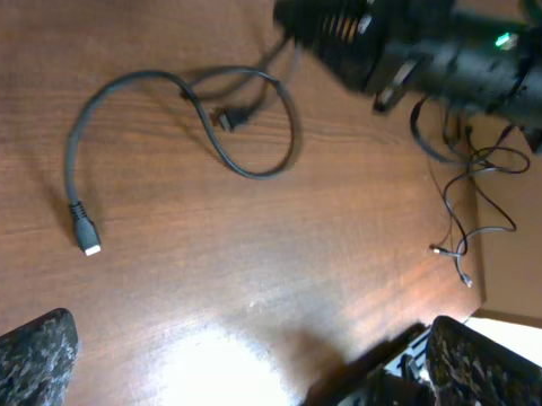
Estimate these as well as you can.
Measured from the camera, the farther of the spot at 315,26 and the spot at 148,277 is the spot at 148,277.
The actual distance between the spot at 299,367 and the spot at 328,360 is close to 5.5 centimetres.
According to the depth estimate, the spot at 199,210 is 35.5 centimetres from the camera.
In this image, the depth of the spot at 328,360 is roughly 47.6 centimetres.
